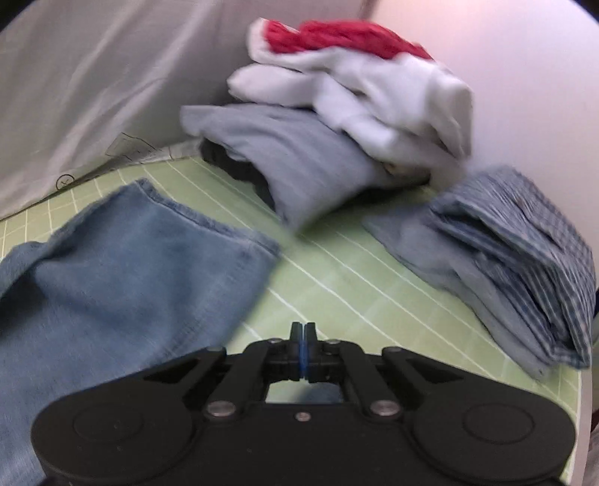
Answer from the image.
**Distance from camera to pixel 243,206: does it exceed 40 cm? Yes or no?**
no

